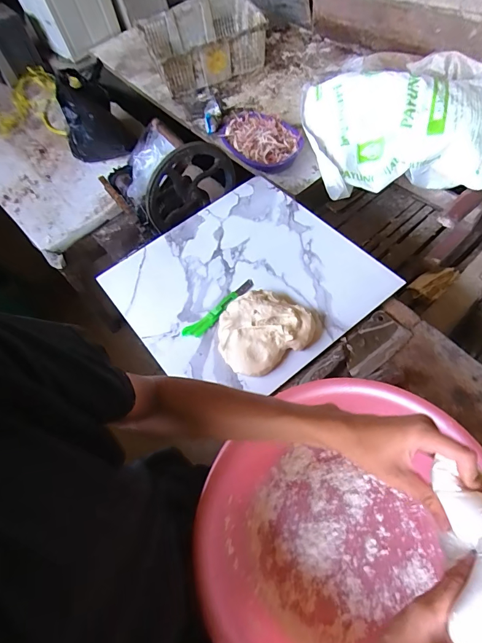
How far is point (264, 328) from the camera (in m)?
0.697
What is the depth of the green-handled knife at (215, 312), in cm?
77.5
